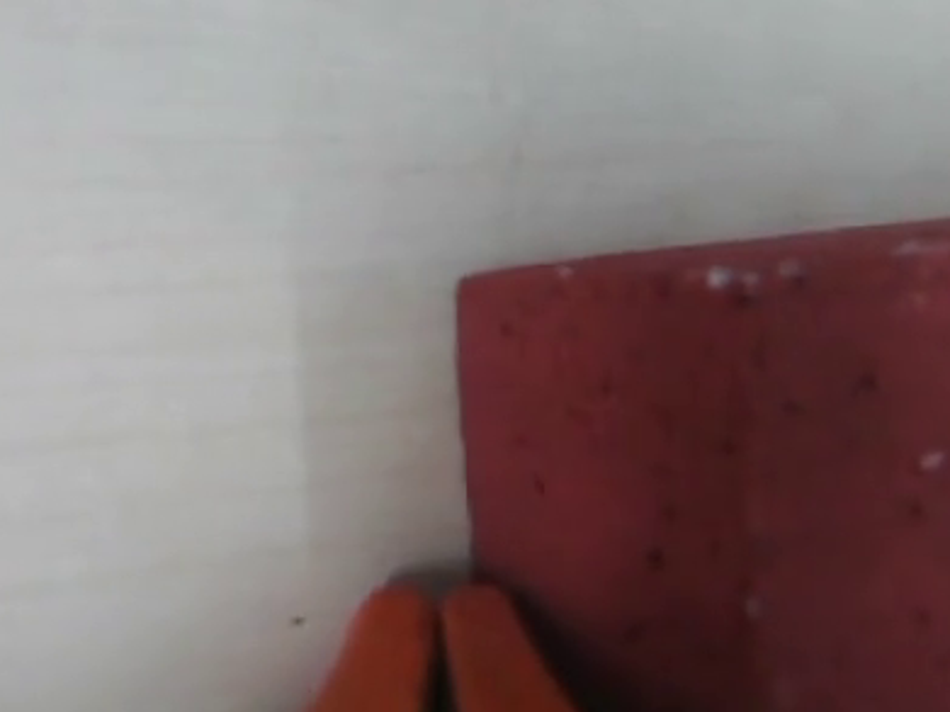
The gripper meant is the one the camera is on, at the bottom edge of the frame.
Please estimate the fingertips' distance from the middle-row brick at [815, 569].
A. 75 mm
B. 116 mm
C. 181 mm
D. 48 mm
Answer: D. 48 mm
